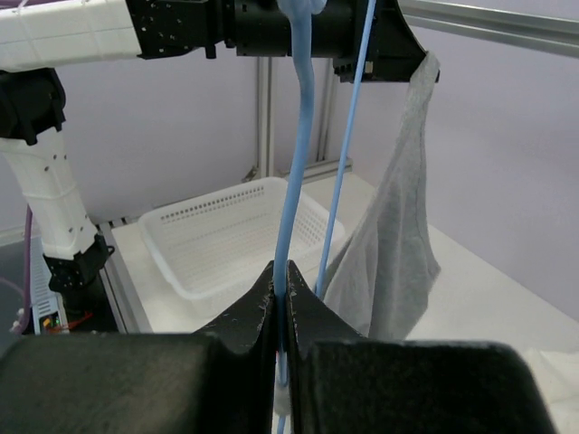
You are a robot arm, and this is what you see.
camera range to point column 107, row 31: 32.6 centimetres
camera range to point column 396, row 41: 32.9 centimetres
camera range to point column 286, row 89: 96.6 centimetres
camera range to point column 52, row 94: 43.3 centimetres
camera range to point column 427, row 389: 3.1 centimetres
